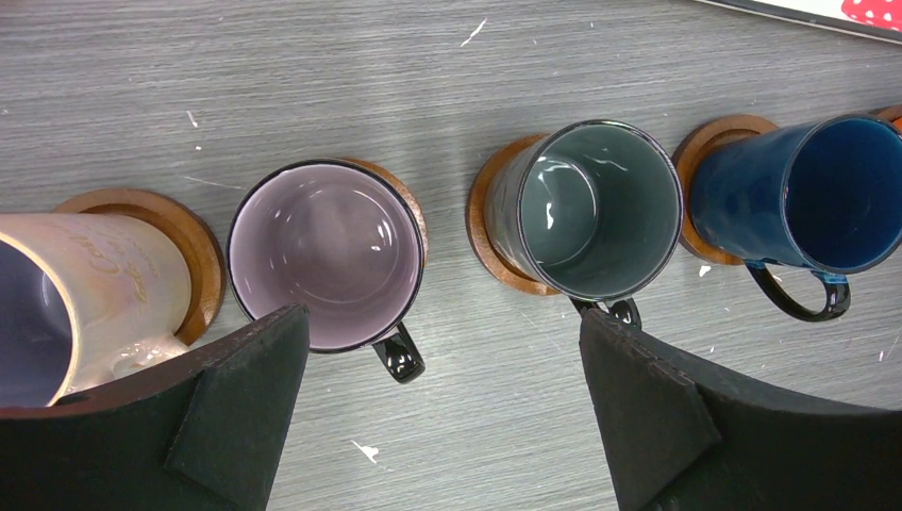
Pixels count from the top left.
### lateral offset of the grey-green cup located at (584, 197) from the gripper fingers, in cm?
right by 9.3

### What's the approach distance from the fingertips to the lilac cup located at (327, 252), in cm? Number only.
10.8

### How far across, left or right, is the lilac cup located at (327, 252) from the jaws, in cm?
left by 7.6

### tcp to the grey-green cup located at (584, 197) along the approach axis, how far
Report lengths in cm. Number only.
14.9

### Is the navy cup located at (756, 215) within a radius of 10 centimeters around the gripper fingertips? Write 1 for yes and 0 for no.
0

